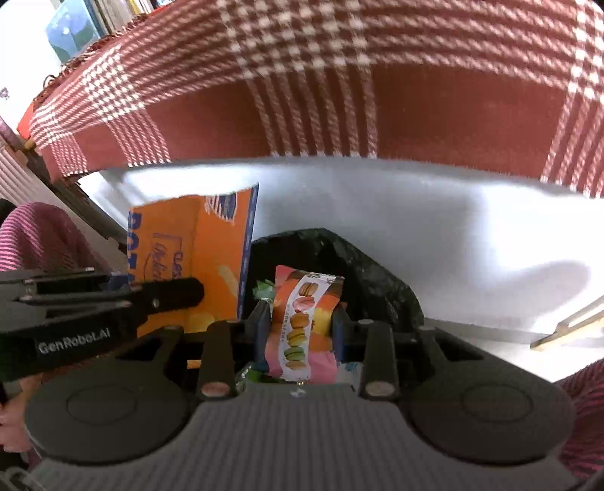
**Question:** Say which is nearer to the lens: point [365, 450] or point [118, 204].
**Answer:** Point [365, 450] sits closer.

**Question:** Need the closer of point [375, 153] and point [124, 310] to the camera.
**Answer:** Point [124, 310] is the nearer one.

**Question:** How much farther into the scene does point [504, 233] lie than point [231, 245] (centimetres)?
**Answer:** About 8.5 cm.

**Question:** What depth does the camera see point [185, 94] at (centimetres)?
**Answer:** Around 19.4 cm.

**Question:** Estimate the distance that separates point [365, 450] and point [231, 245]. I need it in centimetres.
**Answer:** Straight line: 15.3 cm.

